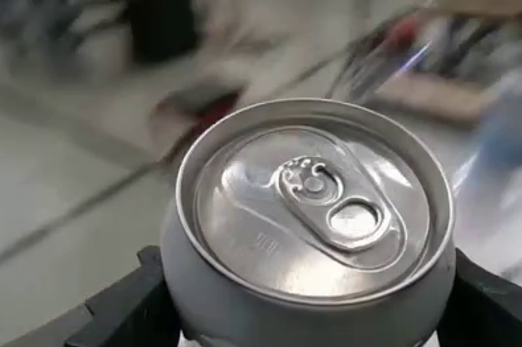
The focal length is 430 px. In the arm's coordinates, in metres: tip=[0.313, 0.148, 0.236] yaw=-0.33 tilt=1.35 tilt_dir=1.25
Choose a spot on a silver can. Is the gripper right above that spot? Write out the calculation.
Silver can: pixel (308, 227)
Spot straight below the gripper: (311, 271)
Gap right in the image ≈ -0.002 m
Gap up in the image ≈ -0.018 m, after correcting for the viewing angle (in raw pixels, the point is above the landing spot)
Image right, in the arm's axes = (cos(yaw), sin(yaw)) = (cos(-0.33), sin(-0.33)) = (0.946, -0.324)
Image up, in the arm's axes = (-sin(yaw), cos(yaw)) = (0.324, 0.946)
Move = gap right × image right + gap up × image up = -0.002 × (0.946, -0.324) + (-0.018) × (0.324, 0.946) = (-0.008, -0.016) m
Target = tip + move = (0.313, 0.148) + (-0.008, -0.016) = (0.305, 0.132) m
Length of the move = √((-0.008)² + (-0.016)²) = 0.018 m
Lined up (within 0.02 m)? 0.018 < 0.02, so yes
